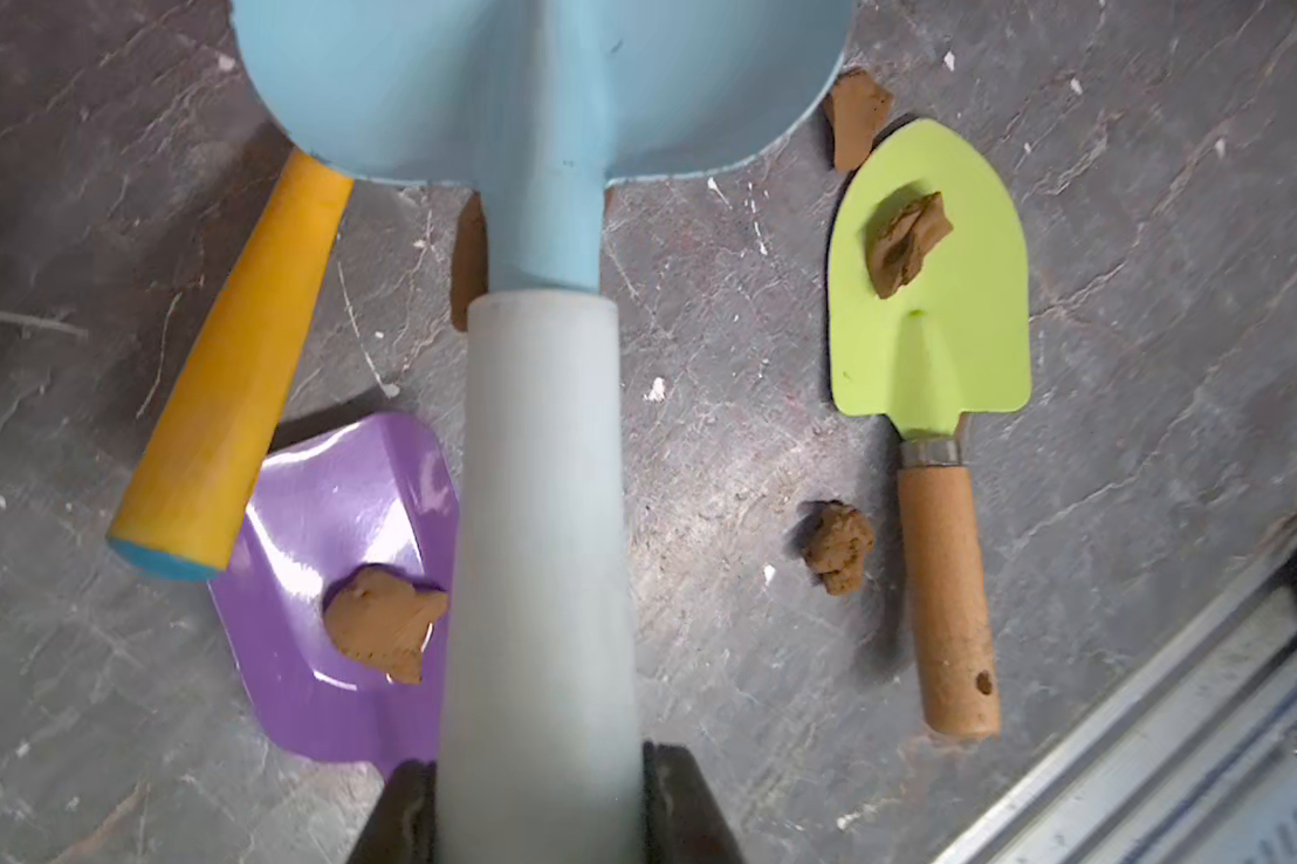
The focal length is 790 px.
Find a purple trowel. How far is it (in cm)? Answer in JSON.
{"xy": [351, 504], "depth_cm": 21.8}
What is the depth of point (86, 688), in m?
0.208
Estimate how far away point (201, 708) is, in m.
0.216
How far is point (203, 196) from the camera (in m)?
0.211
